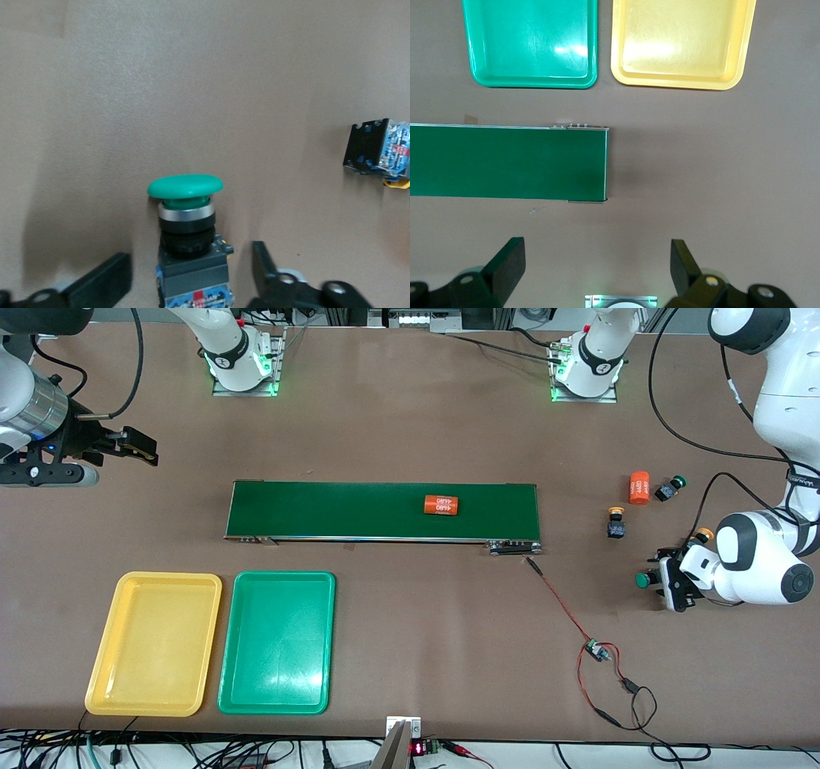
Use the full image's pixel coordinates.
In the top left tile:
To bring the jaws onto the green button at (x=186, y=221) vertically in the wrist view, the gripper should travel 35 millimetres up.
